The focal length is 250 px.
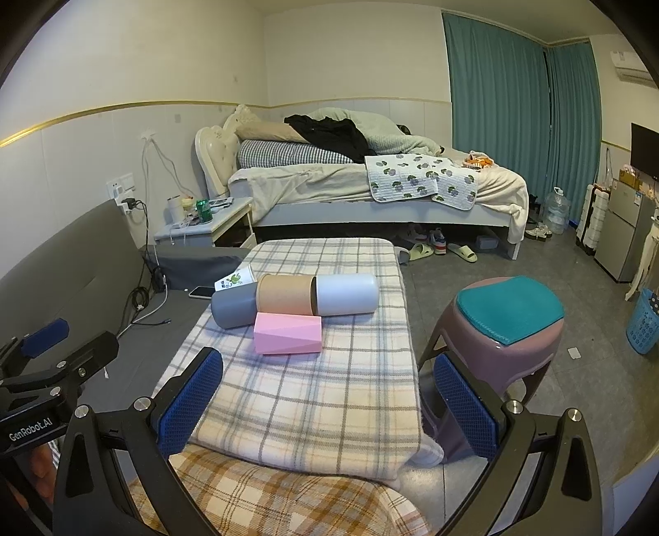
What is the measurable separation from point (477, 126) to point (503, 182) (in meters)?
1.700

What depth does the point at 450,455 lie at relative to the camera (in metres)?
0.553

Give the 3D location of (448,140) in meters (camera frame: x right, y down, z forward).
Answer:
(1.376, -1.576, 2.394)

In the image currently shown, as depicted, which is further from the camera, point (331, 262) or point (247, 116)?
point (247, 116)

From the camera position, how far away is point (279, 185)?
1449 millimetres

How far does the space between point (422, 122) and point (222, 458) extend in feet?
10.185

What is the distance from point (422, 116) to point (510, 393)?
276.6cm

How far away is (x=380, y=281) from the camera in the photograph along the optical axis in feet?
1.718

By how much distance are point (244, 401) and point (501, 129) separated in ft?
11.482

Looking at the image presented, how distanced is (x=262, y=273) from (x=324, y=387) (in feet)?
1.146

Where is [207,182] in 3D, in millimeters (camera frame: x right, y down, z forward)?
(-816, -635, 1477)

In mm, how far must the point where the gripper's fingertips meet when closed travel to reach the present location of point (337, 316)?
318

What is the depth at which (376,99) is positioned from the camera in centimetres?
226.4

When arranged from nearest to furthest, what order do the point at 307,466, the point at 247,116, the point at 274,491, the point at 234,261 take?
the point at 274,491 → the point at 307,466 → the point at 234,261 → the point at 247,116

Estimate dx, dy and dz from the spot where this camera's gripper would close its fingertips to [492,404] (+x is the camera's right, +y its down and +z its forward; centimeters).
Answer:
(5.3, 0.6, -6.5)

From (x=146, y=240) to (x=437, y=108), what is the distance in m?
2.967

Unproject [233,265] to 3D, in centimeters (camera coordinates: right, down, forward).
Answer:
(-33.6, -4.1, 85.1)

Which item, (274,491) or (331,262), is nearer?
(274,491)

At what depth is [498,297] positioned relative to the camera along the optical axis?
0.505 m

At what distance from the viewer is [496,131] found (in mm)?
2204

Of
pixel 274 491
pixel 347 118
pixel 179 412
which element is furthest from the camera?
pixel 347 118

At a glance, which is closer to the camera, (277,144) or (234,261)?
(234,261)

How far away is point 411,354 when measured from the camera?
0.356 meters

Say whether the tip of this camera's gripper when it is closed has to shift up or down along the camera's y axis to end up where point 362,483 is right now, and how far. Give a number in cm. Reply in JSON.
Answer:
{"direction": "down", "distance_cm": 18.8}

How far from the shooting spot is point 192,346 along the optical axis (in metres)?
0.395

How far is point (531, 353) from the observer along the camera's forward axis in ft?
1.248

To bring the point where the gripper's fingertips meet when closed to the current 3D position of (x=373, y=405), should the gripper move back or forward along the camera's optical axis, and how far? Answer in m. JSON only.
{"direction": "forward", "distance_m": 0.161}
